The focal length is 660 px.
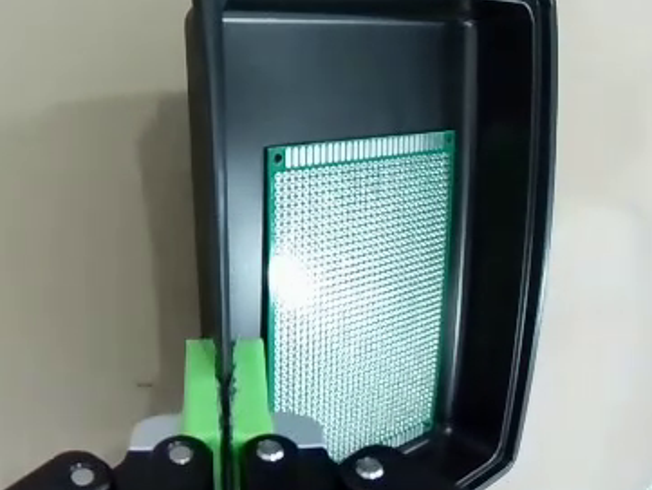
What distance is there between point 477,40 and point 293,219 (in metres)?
0.084

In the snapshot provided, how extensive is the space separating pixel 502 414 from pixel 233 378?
0.394 ft

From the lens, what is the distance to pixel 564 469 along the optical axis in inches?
15.73

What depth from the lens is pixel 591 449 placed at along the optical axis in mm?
419

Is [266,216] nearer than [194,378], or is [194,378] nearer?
[194,378]

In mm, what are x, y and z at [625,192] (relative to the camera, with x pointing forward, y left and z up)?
(363, -181, 27)

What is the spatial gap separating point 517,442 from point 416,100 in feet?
0.408

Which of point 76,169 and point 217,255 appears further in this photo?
point 76,169

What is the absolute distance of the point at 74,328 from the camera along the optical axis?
0.181 m

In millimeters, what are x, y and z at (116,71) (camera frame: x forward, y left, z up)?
(171, 58, 48)

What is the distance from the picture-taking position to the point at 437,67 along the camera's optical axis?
0.622 feet

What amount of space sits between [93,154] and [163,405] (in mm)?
86

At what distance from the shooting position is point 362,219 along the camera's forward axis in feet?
0.610

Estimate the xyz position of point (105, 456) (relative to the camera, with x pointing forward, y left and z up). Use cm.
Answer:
(19.7, 7.0, -7.1)

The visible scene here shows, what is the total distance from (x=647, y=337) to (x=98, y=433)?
0.390m

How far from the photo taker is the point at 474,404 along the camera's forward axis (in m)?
0.224

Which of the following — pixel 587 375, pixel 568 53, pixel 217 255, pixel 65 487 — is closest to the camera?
pixel 65 487

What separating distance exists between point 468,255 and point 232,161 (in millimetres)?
95

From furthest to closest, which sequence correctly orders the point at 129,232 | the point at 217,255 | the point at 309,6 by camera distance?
the point at 129,232, the point at 309,6, the point at 217,255

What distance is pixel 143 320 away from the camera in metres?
0.194

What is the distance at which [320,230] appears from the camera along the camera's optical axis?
0.178 m

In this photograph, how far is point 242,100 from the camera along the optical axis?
6.04 inches

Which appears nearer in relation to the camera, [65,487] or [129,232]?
[65,487]
